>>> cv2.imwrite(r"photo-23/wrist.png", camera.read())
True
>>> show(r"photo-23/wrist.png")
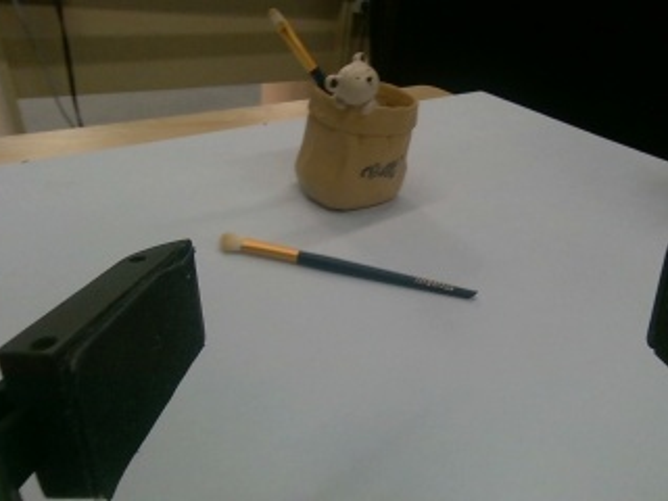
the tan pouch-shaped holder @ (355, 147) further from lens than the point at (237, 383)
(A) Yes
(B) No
(A) Yes
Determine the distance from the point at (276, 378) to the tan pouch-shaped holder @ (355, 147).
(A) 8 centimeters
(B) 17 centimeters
(B) 17 centimeters
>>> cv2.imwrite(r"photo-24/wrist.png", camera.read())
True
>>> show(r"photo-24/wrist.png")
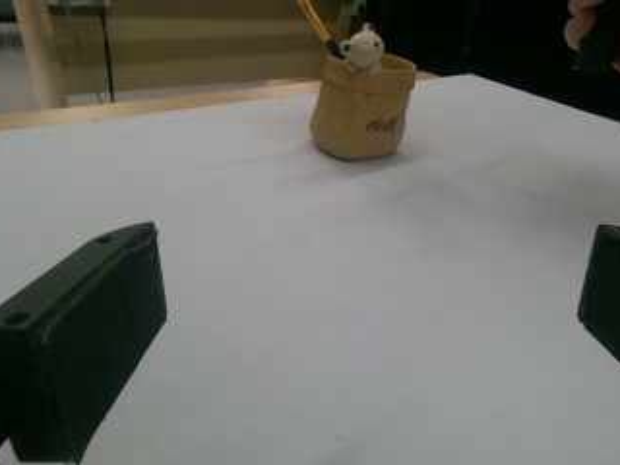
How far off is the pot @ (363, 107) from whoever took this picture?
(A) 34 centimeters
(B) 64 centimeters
(A) 34 centimeters
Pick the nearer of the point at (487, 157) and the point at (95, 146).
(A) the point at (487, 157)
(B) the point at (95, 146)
(B) the point at (95, 146)
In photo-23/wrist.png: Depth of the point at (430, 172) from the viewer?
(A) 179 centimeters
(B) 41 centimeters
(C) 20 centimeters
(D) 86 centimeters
(B) 41 centimeters
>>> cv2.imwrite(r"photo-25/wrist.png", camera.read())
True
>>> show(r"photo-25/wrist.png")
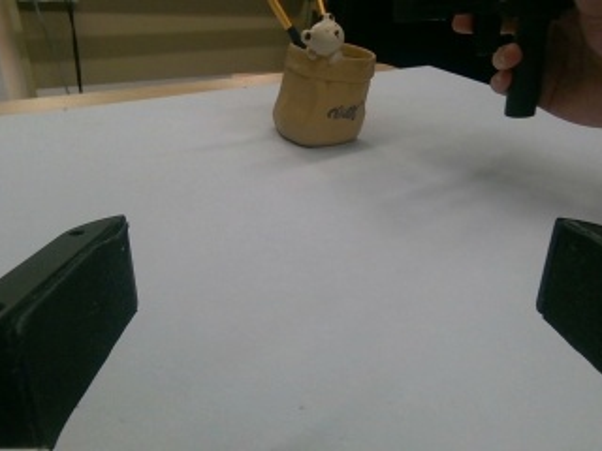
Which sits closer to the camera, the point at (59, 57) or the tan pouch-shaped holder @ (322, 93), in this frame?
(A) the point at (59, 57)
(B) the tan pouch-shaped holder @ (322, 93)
(B) the tan pouch-shaped holder @ (322, 93)
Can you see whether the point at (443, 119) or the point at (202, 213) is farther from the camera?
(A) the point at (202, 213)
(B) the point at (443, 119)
(B) the point at (443, 119)
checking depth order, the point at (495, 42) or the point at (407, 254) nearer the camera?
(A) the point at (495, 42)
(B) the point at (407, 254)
(B) the point at (407, 254)
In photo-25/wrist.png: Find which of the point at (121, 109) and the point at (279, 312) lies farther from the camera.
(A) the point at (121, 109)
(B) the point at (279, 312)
(A) the point at (121, 109)
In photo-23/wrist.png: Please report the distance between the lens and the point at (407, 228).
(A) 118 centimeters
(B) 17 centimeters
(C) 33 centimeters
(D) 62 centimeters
(C) 33 centimeters
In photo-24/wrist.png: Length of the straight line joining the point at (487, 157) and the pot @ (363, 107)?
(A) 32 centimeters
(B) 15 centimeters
(B) 15 centimeters
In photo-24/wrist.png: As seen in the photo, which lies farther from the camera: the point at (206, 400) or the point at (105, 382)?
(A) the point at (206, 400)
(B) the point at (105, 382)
(A) the point at (206, 400)
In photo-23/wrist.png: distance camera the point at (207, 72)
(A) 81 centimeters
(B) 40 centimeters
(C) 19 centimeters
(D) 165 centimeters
(D) 165 centimeters
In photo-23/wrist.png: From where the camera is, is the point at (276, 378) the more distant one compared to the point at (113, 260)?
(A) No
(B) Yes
(A) No
